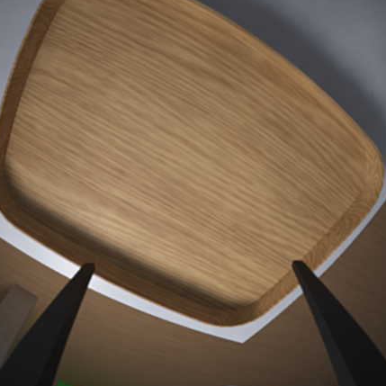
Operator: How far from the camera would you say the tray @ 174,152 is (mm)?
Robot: 187 mm
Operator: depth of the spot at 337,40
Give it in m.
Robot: 0.145 m
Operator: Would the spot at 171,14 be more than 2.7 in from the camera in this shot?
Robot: Yes
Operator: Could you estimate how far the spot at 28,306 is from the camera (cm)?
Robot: 112.9 cm
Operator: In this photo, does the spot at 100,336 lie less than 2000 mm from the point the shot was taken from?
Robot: Yes
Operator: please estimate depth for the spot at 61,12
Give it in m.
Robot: 0.139 m
